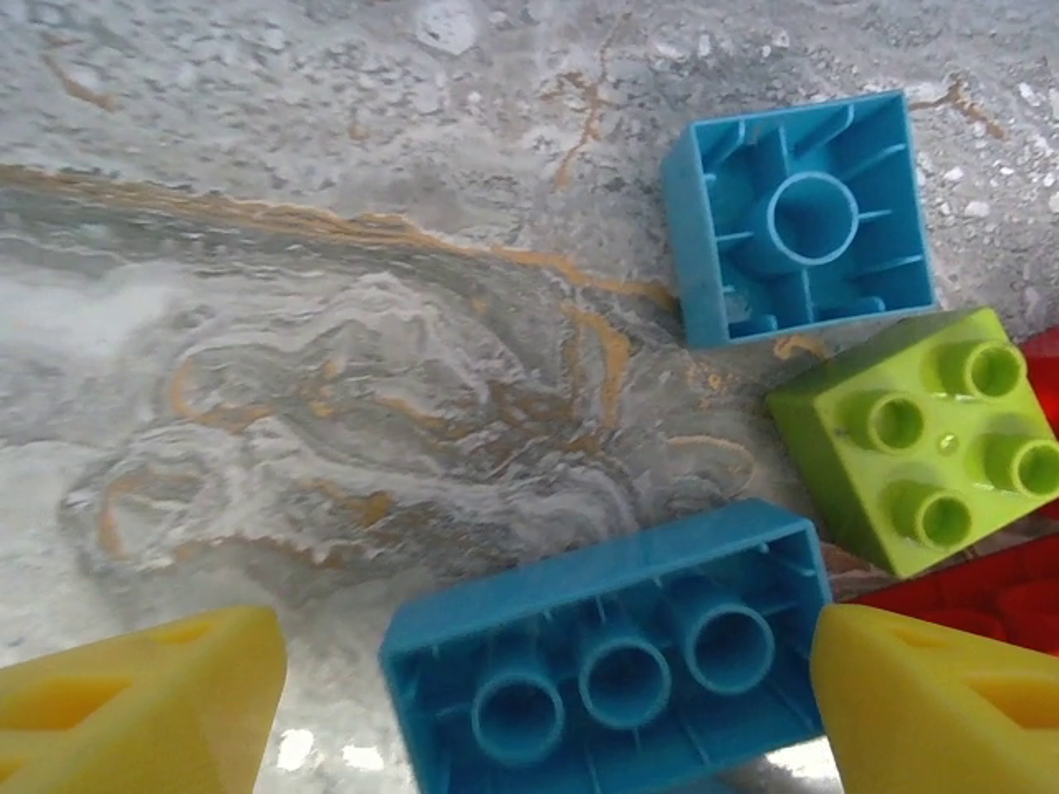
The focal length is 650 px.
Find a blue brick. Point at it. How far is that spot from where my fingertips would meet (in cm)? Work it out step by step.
Where the fingertips would meet: pixel (546, 642), depth ≈ 9.3 cm
Blue brick: pixel (791, 205), depth ≈ 9.8 cm
Ahead = object depth - fingertip depth = 9.8 - 9.3 = 0.5 cm
Right of the fingertips ≈ 3.7 cm
Down from the fingertips ≈ -6.4 cm
Total distance = √(ahead² + right² + down²) = √(0.5² + 3.7² + (-6.4)²) = 7.4 cm
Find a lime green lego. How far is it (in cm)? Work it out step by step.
Position in the image: (920, 439)
Opposite edges: (872, 340), (976, 539)
Apparent size = √((976 - 872)² + (539 - 340)²) = 225 px
Actual size ≈ 3.4 cm
Distance from the camera = focal length × actual size / apparent size = 650 × 3.4 / 225 = 9.8 cm
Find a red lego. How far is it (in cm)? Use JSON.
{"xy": [1001, 596], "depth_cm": 10.5}
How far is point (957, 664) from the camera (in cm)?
7.1
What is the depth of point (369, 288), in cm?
11.1
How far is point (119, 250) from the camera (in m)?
0.109
